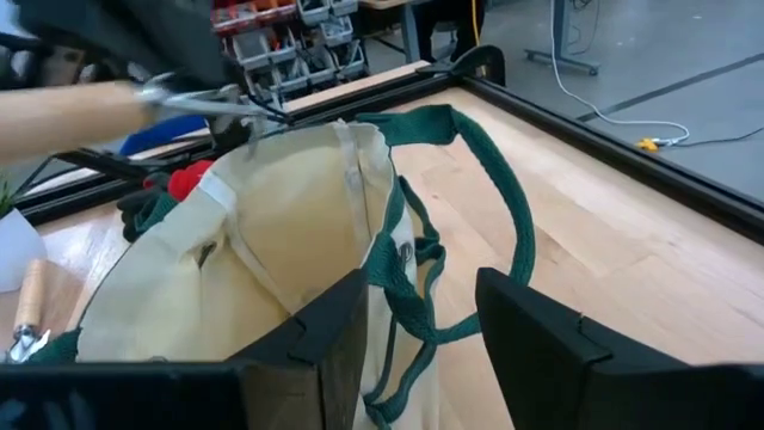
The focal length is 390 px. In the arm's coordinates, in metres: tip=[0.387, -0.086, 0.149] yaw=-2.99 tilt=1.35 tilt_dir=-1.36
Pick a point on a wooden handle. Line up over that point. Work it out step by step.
Wooden handle: pixel (32, 287)
Where the gripper would land: below the image
Offset right in the image ~ -0.387 m
Offset up in the image ~ 0.191 m
Image right, in the arm's axes = (cos(yaw), sin(yaw)) = (cos(-2.99), sin(-2.99)) = (-0.989, -0.151)
Image up, in the arm's axes = (-sin(yaw), cos(yaw)) = (0.151, -0.989)
Move = offset right * image right + offset up * image up = -0.387 * (-0.989, -0.151) + 0.191 * (0.151, -0.989) = (0.412, -0.130) m
Target = tip + move = (0.387, -0.086) + (0.412, -0.130) = (0.799, -0.216) m
Length of the move = sqrt(0.412**2 + (-0.130)**2) = 0.432 m
Lined up to begin with (within 0.02 m)? 0.432 >= 0.02, so no
